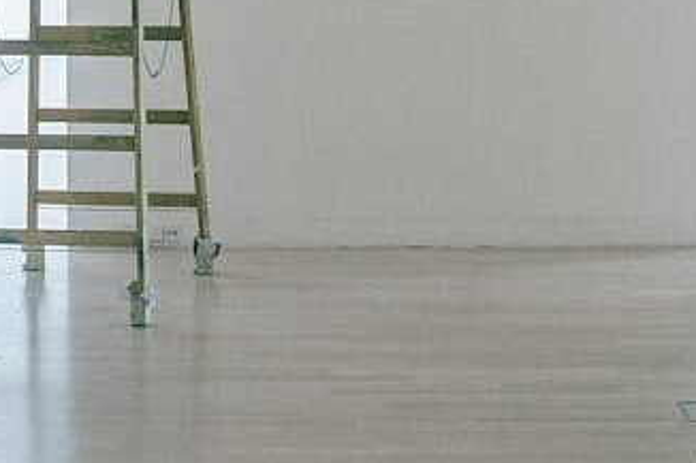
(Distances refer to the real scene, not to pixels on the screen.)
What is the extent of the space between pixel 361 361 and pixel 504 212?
2.10 meters

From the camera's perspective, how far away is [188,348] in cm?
603

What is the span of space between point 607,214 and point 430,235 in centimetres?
64

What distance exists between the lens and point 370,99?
25.8ft

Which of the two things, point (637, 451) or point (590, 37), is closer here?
point (637, 451)

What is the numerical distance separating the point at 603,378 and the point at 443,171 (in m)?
2.36

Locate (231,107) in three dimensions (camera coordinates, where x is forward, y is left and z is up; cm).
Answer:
(787, 42, 45)

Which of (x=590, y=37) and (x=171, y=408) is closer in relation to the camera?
(x=171, y=408)

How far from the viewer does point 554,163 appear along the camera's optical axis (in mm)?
7809

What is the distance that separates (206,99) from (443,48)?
0.87 m

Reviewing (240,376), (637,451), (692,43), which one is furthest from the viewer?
(692,43)

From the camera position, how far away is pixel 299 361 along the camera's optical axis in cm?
583

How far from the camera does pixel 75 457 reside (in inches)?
191

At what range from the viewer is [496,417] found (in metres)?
5.14

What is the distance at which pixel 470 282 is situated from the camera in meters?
7.06

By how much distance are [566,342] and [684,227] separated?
1.83 meters

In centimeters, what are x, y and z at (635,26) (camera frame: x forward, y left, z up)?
(777, -103, 74)

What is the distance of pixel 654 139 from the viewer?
25.5 feet

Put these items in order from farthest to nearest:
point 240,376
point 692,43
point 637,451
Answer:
point 692,43
point 240,376
point 637,451

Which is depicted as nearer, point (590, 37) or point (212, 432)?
point (212, 432)

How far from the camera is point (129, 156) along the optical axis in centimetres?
807

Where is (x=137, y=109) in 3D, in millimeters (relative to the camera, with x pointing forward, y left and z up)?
(6356, 611, 355)

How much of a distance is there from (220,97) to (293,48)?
0.32m
